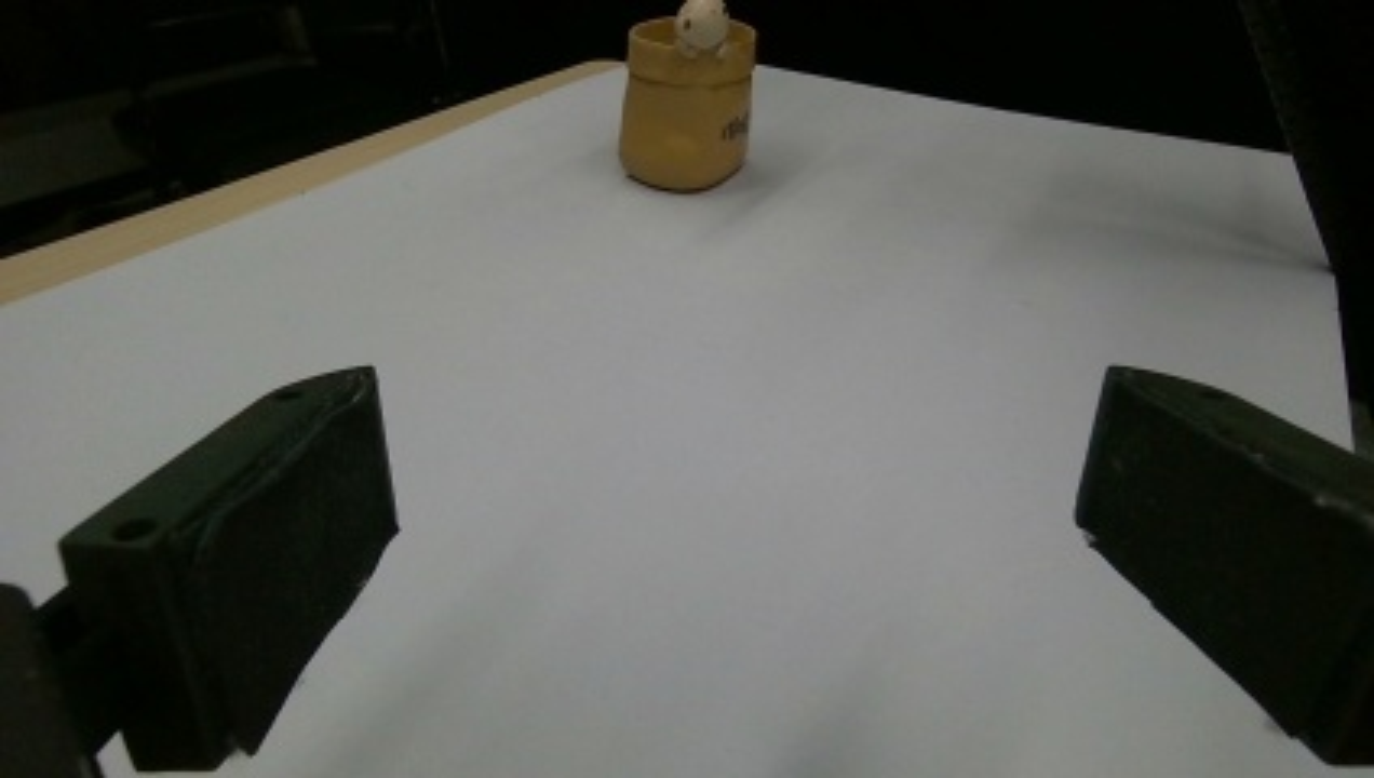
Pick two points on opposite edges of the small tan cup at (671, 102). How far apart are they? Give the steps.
True span ≈ 7.0 cm
Endpoints: (626, 99), (749, 109)
Span in pixels = √((749 - 626)² + (109 - 99)²) = 123 px
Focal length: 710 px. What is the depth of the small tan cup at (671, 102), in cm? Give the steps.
Distance from the camera = focal length × true span / span in pixels = 710 × 7.0 / 123 = 40.4 cm
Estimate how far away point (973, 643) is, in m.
0.190
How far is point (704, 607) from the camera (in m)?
0.196
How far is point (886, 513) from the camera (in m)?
0.225
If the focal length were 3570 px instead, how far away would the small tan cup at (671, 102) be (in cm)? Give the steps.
Distance from the camera = focal length × true span / span in pixels = 3570 × 7.0 / 123 = 203.2 cm
